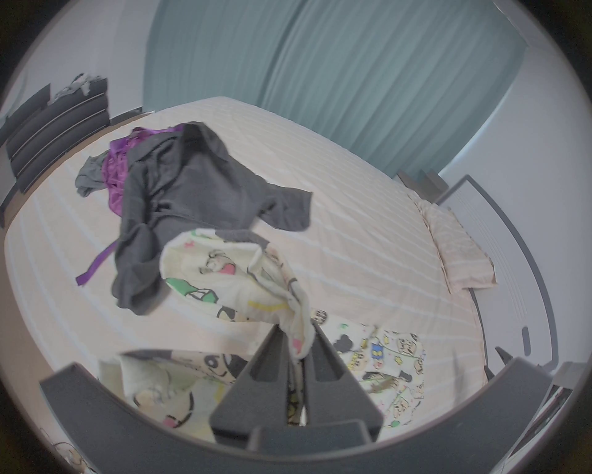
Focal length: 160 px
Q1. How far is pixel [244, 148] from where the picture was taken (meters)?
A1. Judging by eye, pixel [244, 148] is 0.50 meters from the camera.

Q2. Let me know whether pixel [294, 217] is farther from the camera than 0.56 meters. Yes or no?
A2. No

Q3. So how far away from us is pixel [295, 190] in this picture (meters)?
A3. Measured from the camera, pixel [295, 190] is 0.42 meters away.

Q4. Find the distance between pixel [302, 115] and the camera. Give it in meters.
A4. The photo places pixel [302, 115] at a depth of 1.13 meters.

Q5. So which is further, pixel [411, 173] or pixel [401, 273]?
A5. Between pixel [411, 173] and pixel [401, 273], the one lying at greater depth is pixel [411, 173].

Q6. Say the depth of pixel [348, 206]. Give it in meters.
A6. Pixel [348, 206] is at a depth of 0.53 meters.

